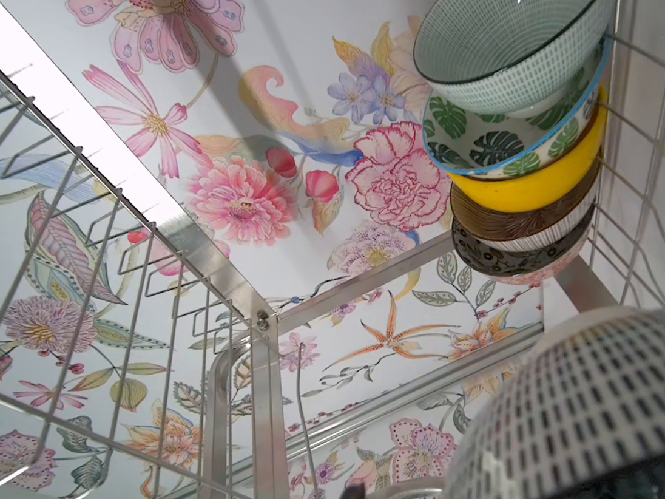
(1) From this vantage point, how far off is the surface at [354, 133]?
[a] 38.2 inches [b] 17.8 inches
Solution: b
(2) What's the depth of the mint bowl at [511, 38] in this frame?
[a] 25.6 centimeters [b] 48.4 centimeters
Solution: a
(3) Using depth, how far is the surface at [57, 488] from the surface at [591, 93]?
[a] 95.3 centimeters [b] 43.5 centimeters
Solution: a
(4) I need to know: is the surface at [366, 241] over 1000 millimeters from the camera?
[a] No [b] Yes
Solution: a
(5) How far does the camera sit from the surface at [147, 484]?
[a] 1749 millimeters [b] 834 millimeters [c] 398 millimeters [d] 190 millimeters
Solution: b
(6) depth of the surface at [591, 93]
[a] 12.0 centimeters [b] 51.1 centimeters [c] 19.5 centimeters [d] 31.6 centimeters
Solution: c
